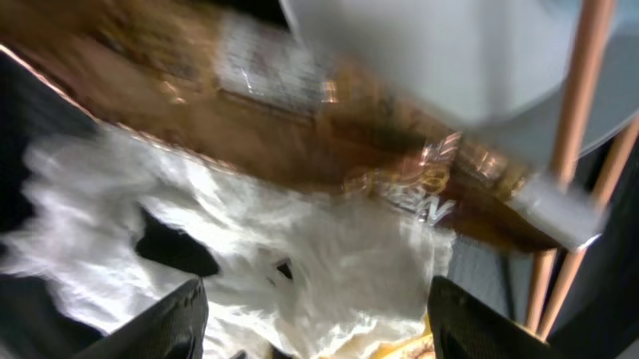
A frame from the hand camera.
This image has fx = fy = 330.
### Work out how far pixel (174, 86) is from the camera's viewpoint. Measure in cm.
8.2cm

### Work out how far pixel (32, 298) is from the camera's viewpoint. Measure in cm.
11.3cm

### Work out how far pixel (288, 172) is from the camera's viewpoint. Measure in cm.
8.6cm

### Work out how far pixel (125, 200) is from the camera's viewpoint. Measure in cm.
10.8cm

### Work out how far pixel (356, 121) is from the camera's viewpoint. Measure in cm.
8.1cm

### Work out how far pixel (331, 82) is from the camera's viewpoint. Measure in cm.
8.0cm

